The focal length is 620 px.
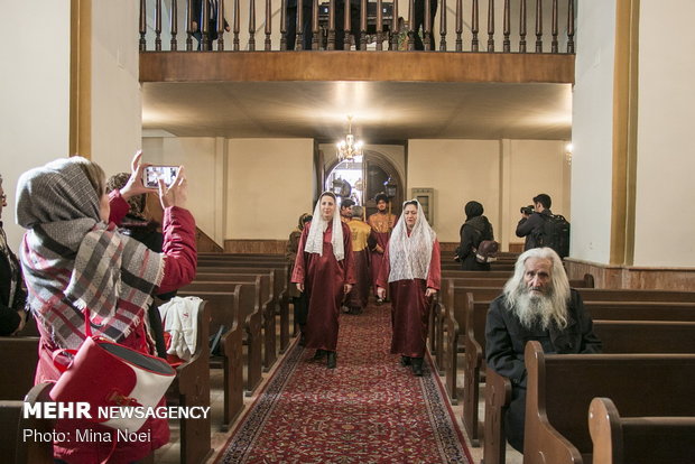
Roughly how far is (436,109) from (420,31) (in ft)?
3.94

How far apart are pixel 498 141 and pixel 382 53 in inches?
244

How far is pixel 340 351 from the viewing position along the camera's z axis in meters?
6.16

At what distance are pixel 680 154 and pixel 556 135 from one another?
6.63 metres

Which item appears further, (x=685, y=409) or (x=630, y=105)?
(x=630, y=105)

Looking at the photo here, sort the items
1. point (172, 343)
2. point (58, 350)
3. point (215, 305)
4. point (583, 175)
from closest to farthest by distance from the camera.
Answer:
point (58, 350) < point (172, 343) < point (215, 305) < point (583, 175)

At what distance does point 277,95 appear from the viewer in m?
8.46

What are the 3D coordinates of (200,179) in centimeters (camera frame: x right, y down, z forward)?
(-307, -109, 1287)

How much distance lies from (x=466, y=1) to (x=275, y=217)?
5.68 meters

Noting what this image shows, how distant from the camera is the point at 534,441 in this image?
2.30m

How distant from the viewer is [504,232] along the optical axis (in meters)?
12.6

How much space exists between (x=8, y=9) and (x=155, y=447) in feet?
15.5

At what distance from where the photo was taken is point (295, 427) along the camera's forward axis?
3.85 metres

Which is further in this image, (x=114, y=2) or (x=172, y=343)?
(x=114, y=2)

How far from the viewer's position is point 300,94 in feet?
27.5

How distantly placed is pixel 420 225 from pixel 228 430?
2.45 m

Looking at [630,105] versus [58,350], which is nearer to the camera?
[58,350]

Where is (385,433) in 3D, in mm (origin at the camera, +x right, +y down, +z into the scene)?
(229, 1227, 3762)

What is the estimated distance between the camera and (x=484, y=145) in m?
12.9

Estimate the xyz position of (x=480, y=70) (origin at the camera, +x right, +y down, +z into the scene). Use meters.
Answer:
(1.59, -1.94, 7.37)

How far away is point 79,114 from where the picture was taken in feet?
17.9

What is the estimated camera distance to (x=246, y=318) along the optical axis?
487 centimetres

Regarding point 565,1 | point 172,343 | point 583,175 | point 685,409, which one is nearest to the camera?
point 685,409
